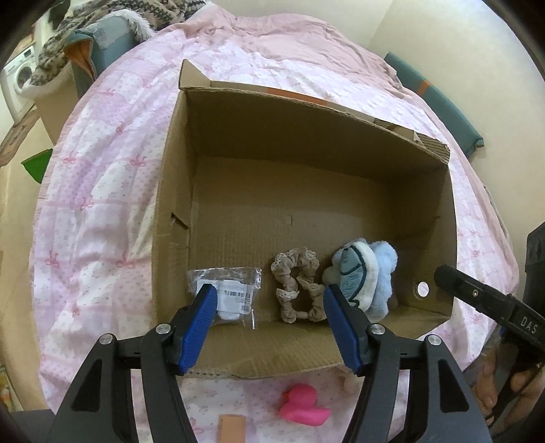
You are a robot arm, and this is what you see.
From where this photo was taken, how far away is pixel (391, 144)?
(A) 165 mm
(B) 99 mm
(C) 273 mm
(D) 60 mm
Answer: (A) 165 mm
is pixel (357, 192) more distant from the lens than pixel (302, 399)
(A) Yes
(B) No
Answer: (A) Yes
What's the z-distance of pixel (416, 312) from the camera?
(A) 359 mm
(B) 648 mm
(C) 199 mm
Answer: (C) 199 mm
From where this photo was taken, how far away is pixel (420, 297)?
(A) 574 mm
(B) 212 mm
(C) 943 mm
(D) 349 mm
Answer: (B) 212 mm
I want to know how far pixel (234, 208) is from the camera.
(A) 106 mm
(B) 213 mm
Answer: (B) 213 mm
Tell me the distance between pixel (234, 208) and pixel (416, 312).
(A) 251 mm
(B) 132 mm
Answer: (A) 251 mm
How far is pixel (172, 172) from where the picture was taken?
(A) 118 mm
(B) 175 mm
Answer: (A) 118 mm
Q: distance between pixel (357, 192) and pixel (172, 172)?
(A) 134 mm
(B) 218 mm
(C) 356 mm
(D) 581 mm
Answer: (B) 218 mm
